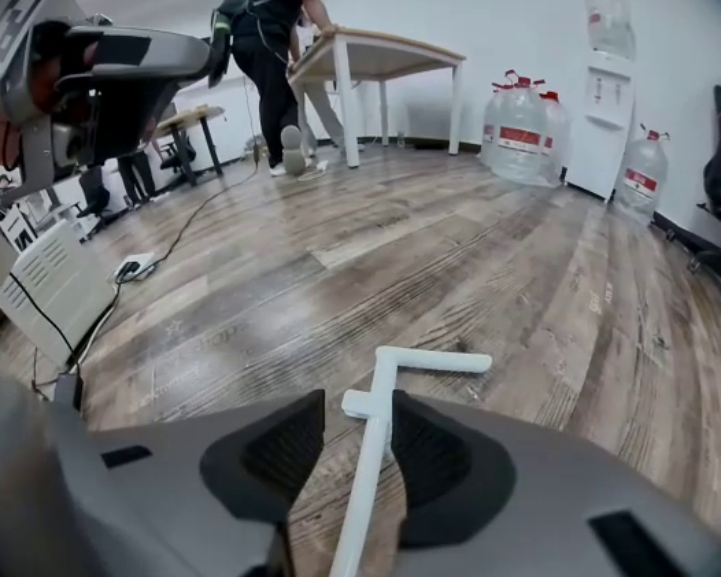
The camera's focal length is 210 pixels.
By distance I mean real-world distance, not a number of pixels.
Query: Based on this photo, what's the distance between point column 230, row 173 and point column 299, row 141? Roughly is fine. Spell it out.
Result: One hundred forty-three centimetres
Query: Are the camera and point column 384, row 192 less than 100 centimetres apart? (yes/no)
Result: Yes
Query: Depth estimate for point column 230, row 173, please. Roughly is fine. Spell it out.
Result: One hundred eighty-one centimetres
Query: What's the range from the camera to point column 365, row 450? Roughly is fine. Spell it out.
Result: Fifteen centimetres
